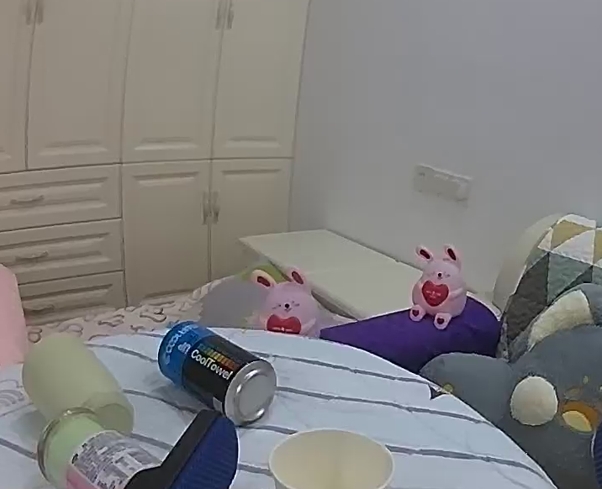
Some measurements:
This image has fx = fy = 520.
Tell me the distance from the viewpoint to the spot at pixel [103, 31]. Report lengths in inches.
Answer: Close to 71.5 in.
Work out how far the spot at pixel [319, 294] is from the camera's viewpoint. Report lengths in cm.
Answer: Roughly 150.6 cm.
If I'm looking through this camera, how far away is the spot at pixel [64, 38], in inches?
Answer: Looks like 68.7 in.
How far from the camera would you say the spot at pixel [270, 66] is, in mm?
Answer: 2217 mm from the camera.
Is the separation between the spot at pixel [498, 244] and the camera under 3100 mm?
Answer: Yes
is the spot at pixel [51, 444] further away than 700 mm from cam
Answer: No
